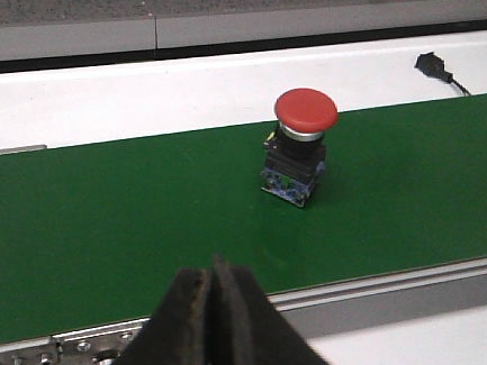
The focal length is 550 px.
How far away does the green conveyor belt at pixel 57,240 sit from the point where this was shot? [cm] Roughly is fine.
35 cm
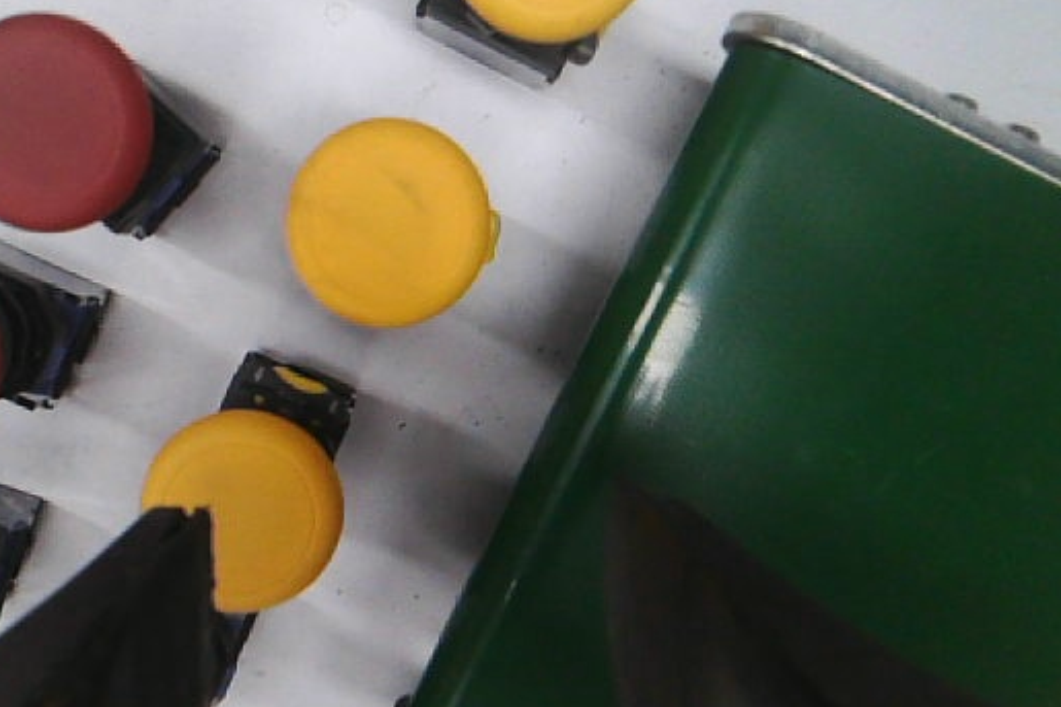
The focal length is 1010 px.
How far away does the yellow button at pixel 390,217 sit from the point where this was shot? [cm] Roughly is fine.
19 cm
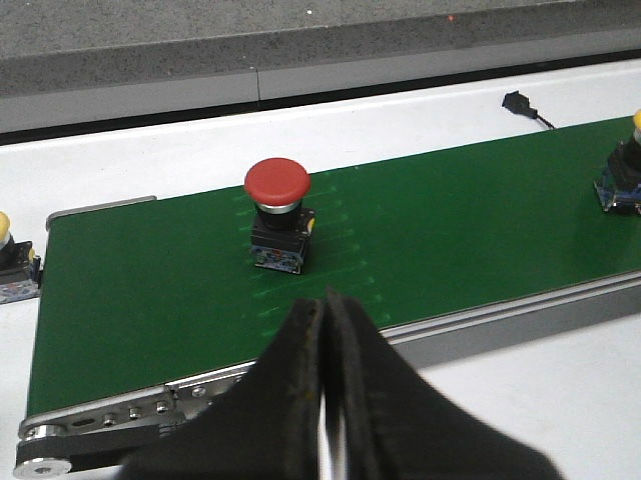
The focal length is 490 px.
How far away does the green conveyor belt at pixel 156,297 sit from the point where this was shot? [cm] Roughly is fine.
32 cm
